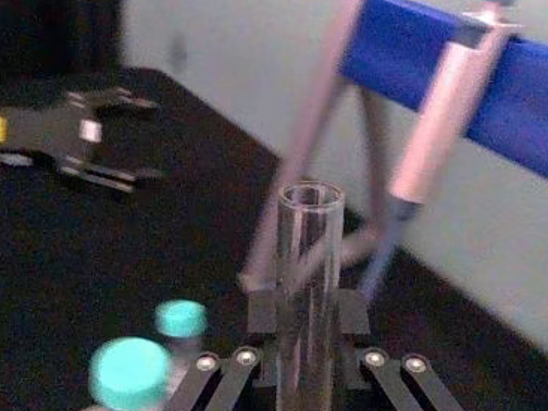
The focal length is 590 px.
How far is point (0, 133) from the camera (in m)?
0.45
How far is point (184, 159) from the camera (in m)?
0.72
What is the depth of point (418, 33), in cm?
39.8
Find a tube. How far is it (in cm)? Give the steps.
Position in the image: (309, 386)
Opposite edges: (277, 304), (335, 305)
Size in the image = √((335 - 277)² + (305 - 304)²) = 58 px
Actual size ≈ 1.4 cm
Depth = focal length · actual size / size in the image = 590 · 1.4 / 58 = 14.2 cm
